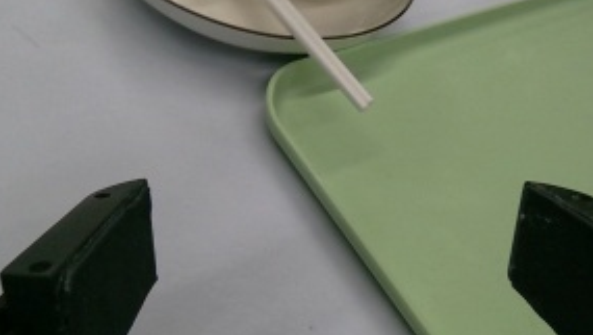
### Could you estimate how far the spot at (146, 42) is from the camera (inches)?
9.3 inches

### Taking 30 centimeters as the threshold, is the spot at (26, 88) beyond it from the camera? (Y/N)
N

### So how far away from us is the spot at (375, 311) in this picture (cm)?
17.7 centimeters

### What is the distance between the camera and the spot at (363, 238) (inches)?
7.2 inches

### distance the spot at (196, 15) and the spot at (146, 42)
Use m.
0.039 meters

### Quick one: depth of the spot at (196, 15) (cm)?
21.5 centimeters

